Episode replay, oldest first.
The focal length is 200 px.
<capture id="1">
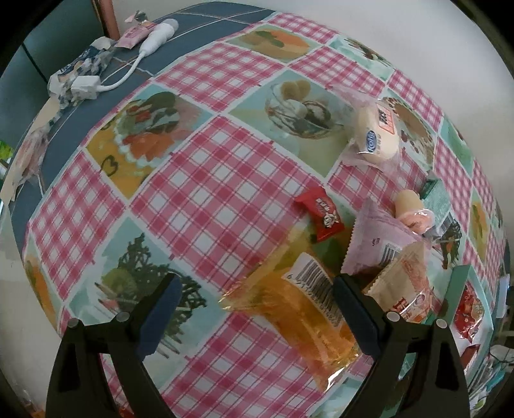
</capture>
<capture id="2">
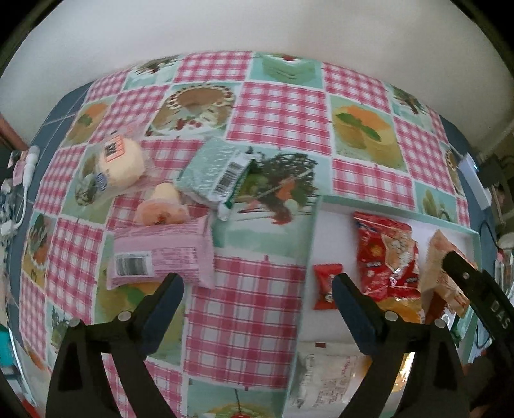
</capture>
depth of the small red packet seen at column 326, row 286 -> It's 15.2 centimetres away.
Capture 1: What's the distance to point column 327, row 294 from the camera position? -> 10.4 centimetres.
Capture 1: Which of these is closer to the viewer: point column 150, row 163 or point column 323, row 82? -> Point column 150, row 163, it seems.
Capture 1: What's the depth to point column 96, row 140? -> Maybe 15.8 centimetres.
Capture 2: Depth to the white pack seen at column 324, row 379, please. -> The camera is 11.9 centimetres from the white pack seen at column 324, row 379.
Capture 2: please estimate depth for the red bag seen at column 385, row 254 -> Approximately 14.3 centimetres.
